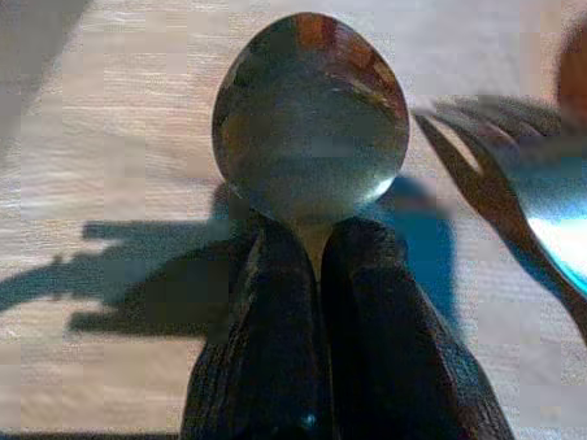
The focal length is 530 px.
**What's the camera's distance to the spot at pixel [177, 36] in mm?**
Approx. 162 mm

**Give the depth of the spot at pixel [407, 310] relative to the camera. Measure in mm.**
Approx. 70 mm

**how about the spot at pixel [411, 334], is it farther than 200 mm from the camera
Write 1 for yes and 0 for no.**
0

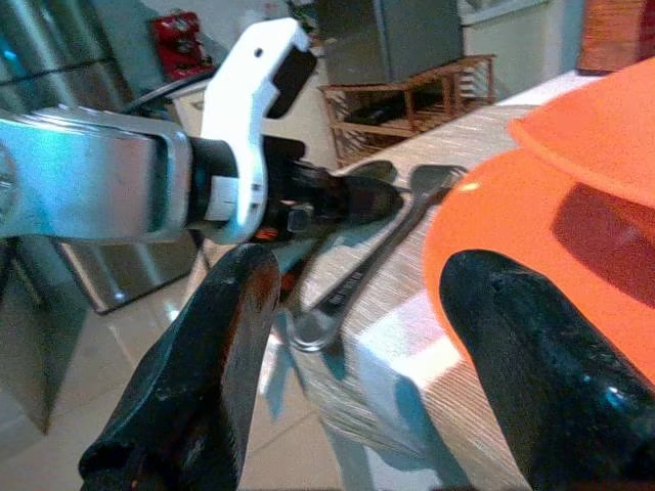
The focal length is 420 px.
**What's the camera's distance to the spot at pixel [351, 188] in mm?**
Approx. 245 mm

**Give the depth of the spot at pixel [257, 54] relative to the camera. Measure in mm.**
Approx. 216 mm

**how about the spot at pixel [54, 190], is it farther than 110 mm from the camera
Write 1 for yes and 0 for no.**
1

